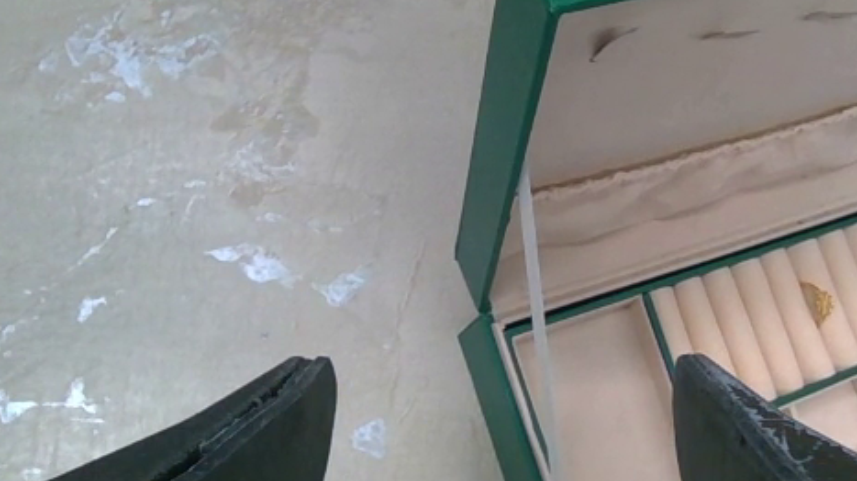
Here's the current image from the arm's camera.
### Straight-line distance from the fingertips of the gripper to the box lid @ (711,17): at most 3 inches?
(a) No
(b) Yes
a

### If the charm @ (819,302) is the reference, is the box lid @ (711,17) closer to the camera or farther away?
(a) farther
(b) closer
b

### To bring the charm @ (819,302) into line with the stationary gripper, toward which side of the picture should it be moved?
(a) left
(b) right
a

### Looking at the picture, is the charm @ (819,302) down or up from the box lid @ (711,17)? Just say which.
(a) down
(b) up
a

